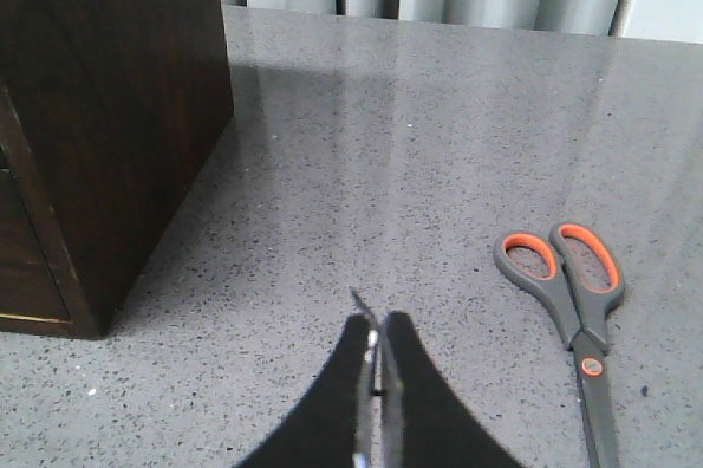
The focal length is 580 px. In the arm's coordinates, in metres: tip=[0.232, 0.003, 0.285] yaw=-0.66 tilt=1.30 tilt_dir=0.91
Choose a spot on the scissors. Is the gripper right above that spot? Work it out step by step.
Scissors: pixel (579, 306)
Where the gripper would land: below the picture
Offset right in the picture ≈ 0.117 m
Offset up in the picture ≈ 0.163 m
Picture right, in the arm's axes = (cos(yaw), sin(yaw)) = (cos(-0.66), sin(-0.66)) = (0.790, -0.613)
Picture up, in the arm's axes = (-sin(yaw), cos(yaw)) = (0.613, 0.790)
Move = offset right × picture right + offset up × picture up = 0.117 × (0.790, -0.613) + 0.163 × (0.613, 0.790) = (0.192, 0.057) m
New position = tip + move = (0.232, 0.003) + (0.192, 0.057) = (0.424, 0.060) m
Length of the move = √(0.192² + 0.057²) = 0.200 m
Lined up (within 0.02 m)? 0.200 ≥ 0.02, so no
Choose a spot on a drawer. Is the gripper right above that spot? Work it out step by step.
Drawer: pixel (30, 294)
Where the gripper would land: below the picture
Offset right in the picture ≈ -0.182 m
Offset up in the picture ≈ 0.140 m
Picture right, in the arm's axes = (cos(yaw), sin(yaw)) = (cos(-0.66), sin(-0.66)) = (0.790, -0.613)
Picture up, in the arm's axes = (-sin(yaw), cos(yaw)) = (0.613, 0.790)
Move = offset right × picture right + offset up × picture up = -0.182 × (0.790, -0.613) + 0.140 × (0.613, 0.790) = (-0.058, 0.222) m
New position = tip + move = (0.232, 0.003) + (-0.058, 0.222) = (0.174, 0.225) m
Length of the move = √((-0.058)² + 0.222²) = 0.229 m
Lined up (within 0.02 m)? 0.229 ≥ 0.02, so no
